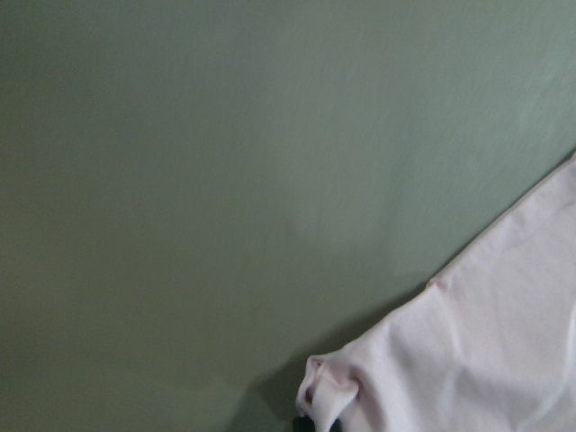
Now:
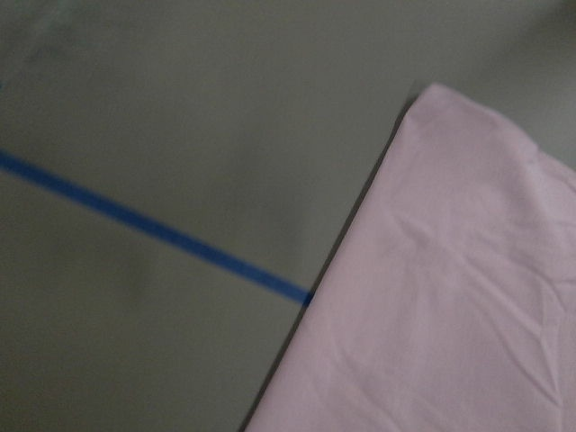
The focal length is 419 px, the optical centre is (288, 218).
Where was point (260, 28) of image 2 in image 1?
out of view
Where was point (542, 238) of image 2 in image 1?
out of view
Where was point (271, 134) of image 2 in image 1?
out of view
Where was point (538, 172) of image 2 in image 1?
out of view
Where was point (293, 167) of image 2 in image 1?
out of view
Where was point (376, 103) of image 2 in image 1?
out of view
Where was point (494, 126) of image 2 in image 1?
out of view
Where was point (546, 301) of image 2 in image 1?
out of view
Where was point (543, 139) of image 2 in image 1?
out of view
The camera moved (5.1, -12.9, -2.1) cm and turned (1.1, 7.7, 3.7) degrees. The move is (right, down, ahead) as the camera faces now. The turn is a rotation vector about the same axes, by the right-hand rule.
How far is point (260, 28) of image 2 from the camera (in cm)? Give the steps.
Match in image 1: out of view, so can't triangulate
Estimated depth ≈ 27.6 cm
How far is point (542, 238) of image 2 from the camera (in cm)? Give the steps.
Match in image 1: out of view, so can't triangulate
Estimated depth ≈ 29.4 cm
